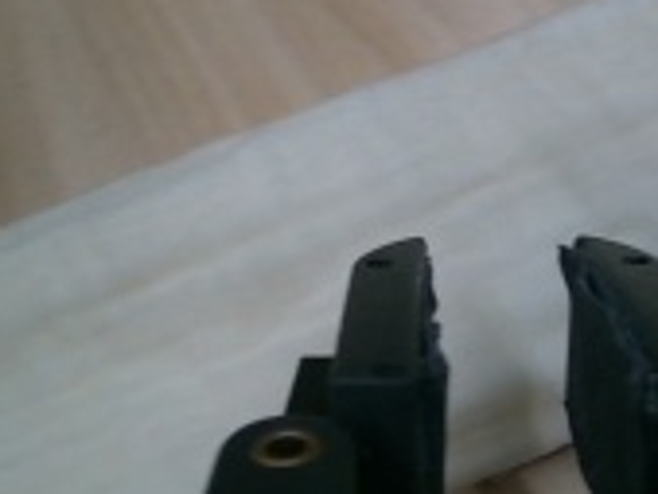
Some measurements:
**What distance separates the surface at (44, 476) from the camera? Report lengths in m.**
0.130 metres

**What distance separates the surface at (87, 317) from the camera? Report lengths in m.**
0.148 metres

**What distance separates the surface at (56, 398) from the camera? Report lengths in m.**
0.143 metres

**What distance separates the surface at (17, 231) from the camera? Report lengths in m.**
0.159 metres

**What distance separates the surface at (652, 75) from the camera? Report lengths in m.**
0.143 metres

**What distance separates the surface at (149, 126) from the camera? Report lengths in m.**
0.169 metres

